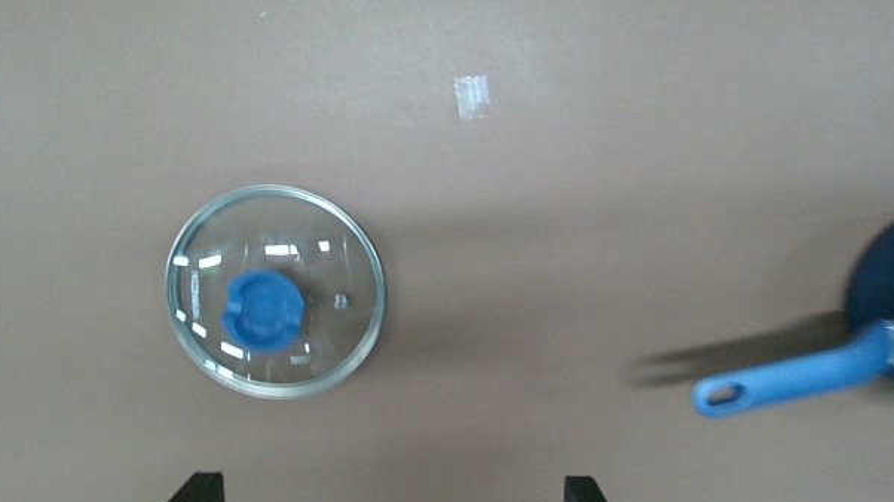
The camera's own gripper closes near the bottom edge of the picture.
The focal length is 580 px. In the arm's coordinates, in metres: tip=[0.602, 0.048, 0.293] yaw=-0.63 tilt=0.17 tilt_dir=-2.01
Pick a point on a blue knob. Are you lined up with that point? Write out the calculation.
Blue knob: at (262, 317)
Spot straight below the gripper: (407, 251)
Offset right in the picture ≈ -0.109 m
Offset up in the picture ≈ -0.037 m
Picture right, in the arm's axes = (cos(yaw), sin(yaw)) = (cos(-0.63), sin(-0.63)) = (0.808, -0.589)
Picture up, in the arm's axes = (-sin(yaw), cos(yaw)) = (0.589, 0.808)
Move = offset right × picture right + offset up × picture up = -0.109 × (0.808, -0.589) + (-0.037) × (0.589, 0.808) = (-0.110, 0.034) m
Goal = tip + move = (0.602, 0.048) + (-0.110, 0.034) = (0.492, 0.082) m
Length of the move = √((-0.110)² + 0.034²) = 0.115 m
Lined up (within 0.02 m)? 0.115 ≥ 0.02, so no
